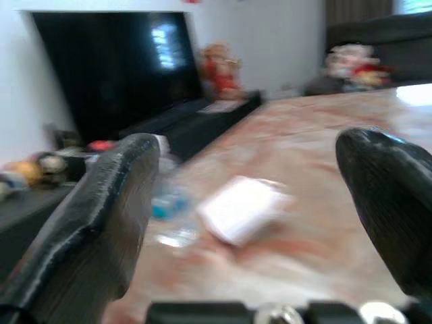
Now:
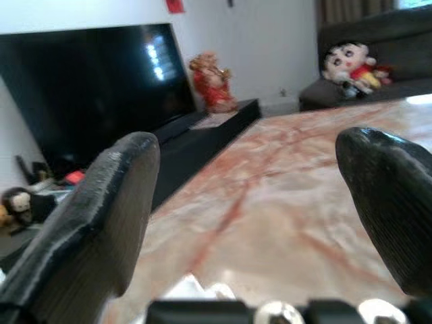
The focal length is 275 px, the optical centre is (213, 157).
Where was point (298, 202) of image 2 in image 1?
[309, 149]
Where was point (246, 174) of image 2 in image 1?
[266, 135]
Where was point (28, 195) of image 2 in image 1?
[56, 159]
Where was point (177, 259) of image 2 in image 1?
[222, 181]
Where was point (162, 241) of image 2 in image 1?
[207, 173]
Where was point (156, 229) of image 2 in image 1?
[199, 167]
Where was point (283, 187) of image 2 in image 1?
[296, 142]
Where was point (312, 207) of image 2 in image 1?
[320, 152]
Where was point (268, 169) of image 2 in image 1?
[284, 132]
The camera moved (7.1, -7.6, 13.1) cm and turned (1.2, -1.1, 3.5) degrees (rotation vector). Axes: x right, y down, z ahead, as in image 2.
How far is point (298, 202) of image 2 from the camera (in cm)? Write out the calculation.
In image 1: (309, 149)
Lens distortion: small
Corrected for the turn = (309, 149) rotated by (-1.2, 1.1, -3.5) degrees = (314, 149)
Parallax in y = 149 − 202 = -53 px
Pixels from centre = 149 − 157 = -8 px
Depth = (focal length × move down − pixels from centre × move ahead) / parallax = (275 × (-7.6) − (-8) × 13.1) / (-53) = (-2090 − (-104.8)) / (-53) = -1985.2 / (-53) = 37.5 cm
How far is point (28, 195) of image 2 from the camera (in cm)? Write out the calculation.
In image 1: (56, 159)
Lens distortion: small
Corrected for the turn = (56, 159) rotated by (-1.2, 1.1, -3.5) degrees = (63, 174)
Parallax in x = 63 − 28 = 35 px
Pixels from centre = 63 − 213 = -150 px
Depth = (focal length × move right − pixels from centre × move ahead) / parallax = (275 × 7.1 − (-150) × 13.1) / 35 = (1952.5 − (-1965)) / 35 = 3917.5 / 35 = 111.9 cm
